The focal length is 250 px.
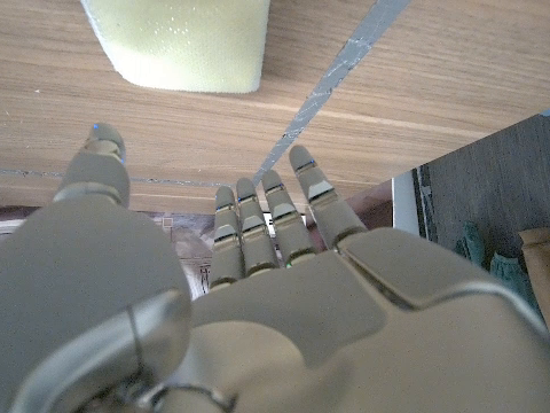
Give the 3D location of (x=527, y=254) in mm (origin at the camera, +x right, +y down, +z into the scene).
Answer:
(1003, 180, 1184)

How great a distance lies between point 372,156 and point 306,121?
13.6 centimetres

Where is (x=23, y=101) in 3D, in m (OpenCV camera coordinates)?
(-0.233, -0.090, 0.207)

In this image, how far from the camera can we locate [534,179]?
1.256 metres

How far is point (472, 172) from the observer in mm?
1539

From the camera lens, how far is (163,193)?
0.490 metres

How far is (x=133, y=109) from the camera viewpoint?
0.760 feet

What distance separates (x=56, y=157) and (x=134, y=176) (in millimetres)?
107

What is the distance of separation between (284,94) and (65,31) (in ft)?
0.535

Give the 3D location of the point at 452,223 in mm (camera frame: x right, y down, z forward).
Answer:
(1007, 92, 1642)

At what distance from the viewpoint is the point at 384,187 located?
0.809 m

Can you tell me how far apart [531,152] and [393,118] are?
1398mm

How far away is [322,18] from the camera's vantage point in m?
0.164

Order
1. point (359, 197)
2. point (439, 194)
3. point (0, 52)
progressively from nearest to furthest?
point (0, 52) → point (359, 197) → point (439, 194)

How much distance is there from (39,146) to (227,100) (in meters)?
0.261

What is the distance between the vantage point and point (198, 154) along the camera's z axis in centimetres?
32.9

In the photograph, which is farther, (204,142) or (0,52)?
(204,142)

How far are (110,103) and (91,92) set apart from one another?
1.8 cm

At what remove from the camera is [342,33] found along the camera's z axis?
0.175 meters

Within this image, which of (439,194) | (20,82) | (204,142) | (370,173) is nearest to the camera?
(20,82)

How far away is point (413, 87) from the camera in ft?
0.766

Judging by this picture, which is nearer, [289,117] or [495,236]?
[289,117]

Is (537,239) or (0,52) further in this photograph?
(537,239)
